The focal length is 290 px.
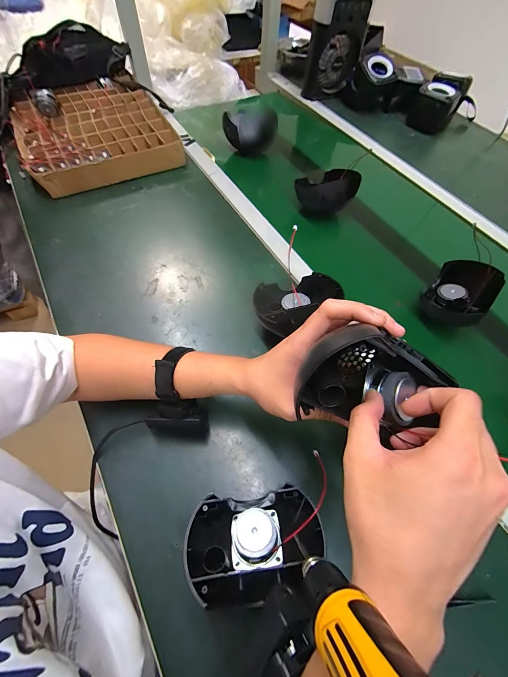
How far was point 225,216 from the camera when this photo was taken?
0.59 m

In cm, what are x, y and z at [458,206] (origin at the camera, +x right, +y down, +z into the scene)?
(46.5, -30.0, 65.2)

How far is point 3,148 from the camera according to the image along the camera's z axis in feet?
2.16

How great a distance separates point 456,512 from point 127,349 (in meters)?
0.33

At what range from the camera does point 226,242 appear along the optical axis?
57.3 cm

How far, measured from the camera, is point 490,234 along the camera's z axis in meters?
0.63

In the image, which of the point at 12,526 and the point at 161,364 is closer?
the point at 12,526

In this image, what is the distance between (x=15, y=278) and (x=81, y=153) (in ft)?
2.92

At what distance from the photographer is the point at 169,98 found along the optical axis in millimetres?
862

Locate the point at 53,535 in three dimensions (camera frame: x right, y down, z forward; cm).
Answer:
(-18.2, 17.9, 26.1)

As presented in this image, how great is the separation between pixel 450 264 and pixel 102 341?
0.56 m

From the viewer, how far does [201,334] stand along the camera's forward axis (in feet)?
1.53

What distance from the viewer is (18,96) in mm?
705

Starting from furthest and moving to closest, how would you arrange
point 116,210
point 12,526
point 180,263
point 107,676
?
point 116,210 > point 180,263 > point 107,676 > point 12,526

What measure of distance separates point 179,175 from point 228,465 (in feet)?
2.11

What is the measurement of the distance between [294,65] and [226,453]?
1256 mm

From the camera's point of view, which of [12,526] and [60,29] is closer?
[12,526]

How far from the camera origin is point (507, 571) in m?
0.32

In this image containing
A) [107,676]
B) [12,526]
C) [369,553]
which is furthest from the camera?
[107,676]

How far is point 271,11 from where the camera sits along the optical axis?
904 millimetres

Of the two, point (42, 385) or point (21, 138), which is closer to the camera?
point (42, 385)

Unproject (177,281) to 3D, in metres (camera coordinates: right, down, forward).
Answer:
(-0.137, -0.103, 0.514)
